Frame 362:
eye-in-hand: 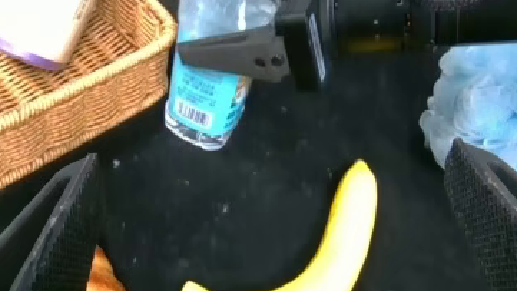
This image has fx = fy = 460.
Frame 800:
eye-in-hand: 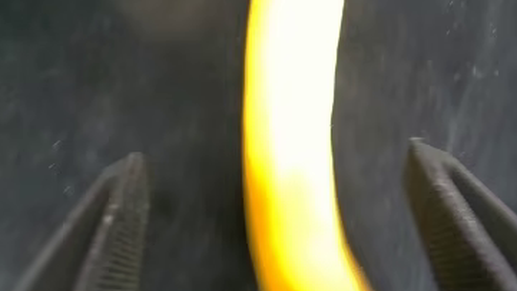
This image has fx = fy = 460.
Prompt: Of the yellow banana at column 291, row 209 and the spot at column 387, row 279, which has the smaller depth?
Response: The yellow banana at column 291, row 209

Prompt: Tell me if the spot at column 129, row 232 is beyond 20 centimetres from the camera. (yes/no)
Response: No

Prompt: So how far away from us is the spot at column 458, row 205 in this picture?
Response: 9.5 centimetres

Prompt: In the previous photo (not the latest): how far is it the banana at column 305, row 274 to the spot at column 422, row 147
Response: 19.1 centimetres

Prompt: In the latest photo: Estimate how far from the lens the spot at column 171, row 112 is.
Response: 17.5 centimetres

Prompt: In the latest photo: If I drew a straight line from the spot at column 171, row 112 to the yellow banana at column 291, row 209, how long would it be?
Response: 5.8 centimetres

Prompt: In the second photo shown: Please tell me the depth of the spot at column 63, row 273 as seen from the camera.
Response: 8.0 centimetres

